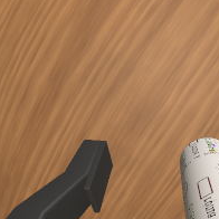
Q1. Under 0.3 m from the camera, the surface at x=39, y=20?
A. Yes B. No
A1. A

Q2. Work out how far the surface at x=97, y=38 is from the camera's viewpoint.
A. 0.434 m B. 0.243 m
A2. B

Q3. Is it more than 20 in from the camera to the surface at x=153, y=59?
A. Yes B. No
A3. B

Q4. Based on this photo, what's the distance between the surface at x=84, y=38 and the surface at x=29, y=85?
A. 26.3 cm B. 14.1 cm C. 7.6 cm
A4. C

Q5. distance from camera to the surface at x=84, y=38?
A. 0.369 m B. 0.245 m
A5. B

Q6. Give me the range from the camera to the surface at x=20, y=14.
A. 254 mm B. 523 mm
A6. A

